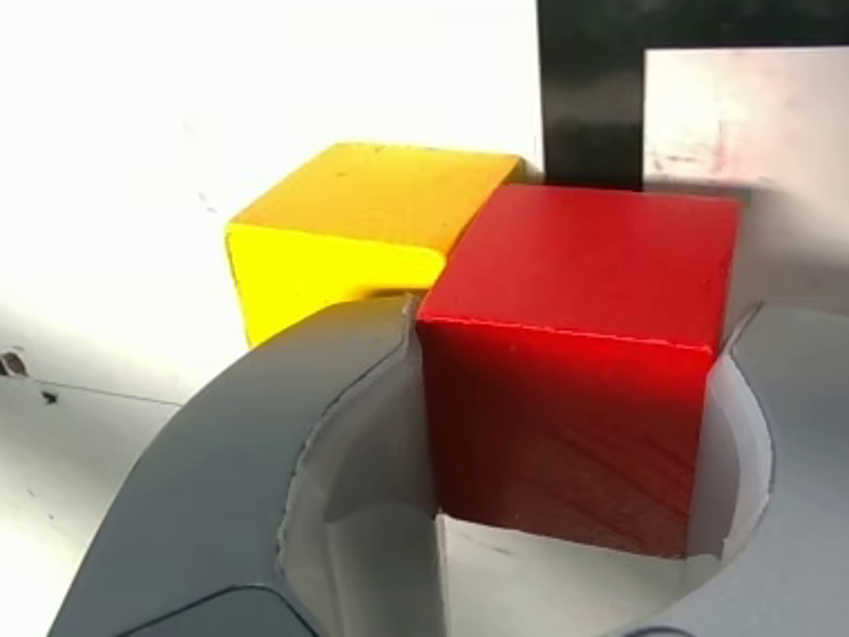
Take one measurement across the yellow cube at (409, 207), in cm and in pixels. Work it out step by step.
Physical size ≈ 5.2 cm
Opposite edges: (233, 265), (516, 173)
Size in the image = √((516 − 233)² + (265 − 173)²) = 298 px
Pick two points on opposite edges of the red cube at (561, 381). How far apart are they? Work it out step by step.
Physical size ≈ 5.3 cm
Opposite edges: (540, 534), (589, 191)
Size in the image = √((589 − 540)² + (534 − 191)²) = 346 px
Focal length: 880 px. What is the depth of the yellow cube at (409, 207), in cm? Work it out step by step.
Distance = focal length × physical size ÷ size in the image = 880 × 5.2 ÷ 298 = 15.4 cm
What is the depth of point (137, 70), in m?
0.18
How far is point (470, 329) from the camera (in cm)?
11.2
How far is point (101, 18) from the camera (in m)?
0.18
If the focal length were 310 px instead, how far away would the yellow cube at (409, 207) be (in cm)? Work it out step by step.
Distance = focal length × physical size ÷ size in the image = 310 × 5.2 ÷ 298 = 5.4 cm
